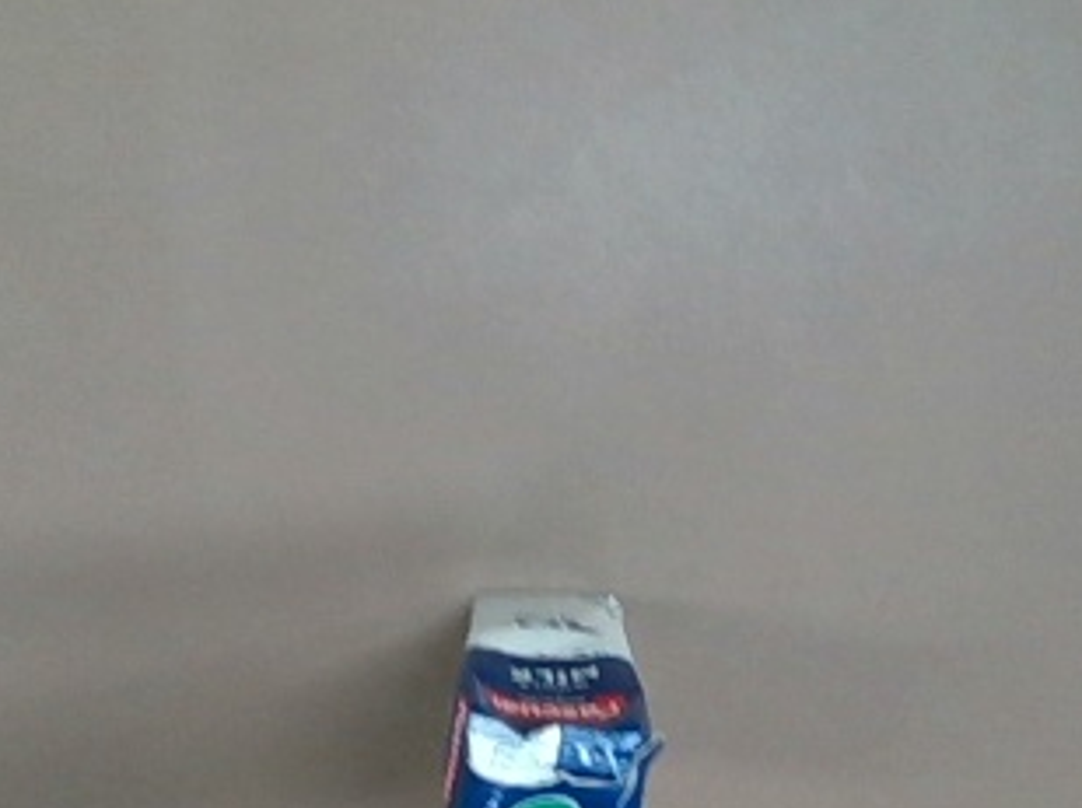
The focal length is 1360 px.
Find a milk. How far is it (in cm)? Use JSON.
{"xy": [548, 739], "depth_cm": 49.0}
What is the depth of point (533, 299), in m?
0.648
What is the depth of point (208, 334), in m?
0.650
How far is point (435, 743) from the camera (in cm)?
69.4
